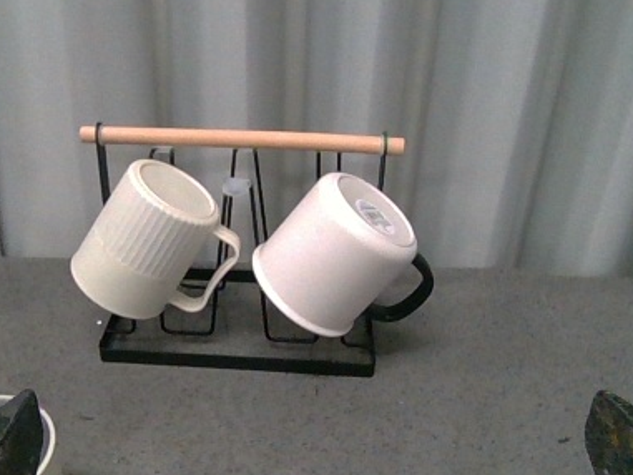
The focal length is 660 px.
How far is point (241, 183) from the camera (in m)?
0.482
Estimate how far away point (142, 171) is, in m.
0.477
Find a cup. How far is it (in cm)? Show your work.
Position in the image: (158, 216)
Edges: (120, 314), (200, 184)
Size in pixels = sqrt((200 - 120)^2 + (314 - 184)^2) = 153 px
True size ≈ 11.5 cm
Depth = focal length * true size / size in pixels = 660 * 11.5 / 153 = 49.6 cm
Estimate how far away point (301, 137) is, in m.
0.511
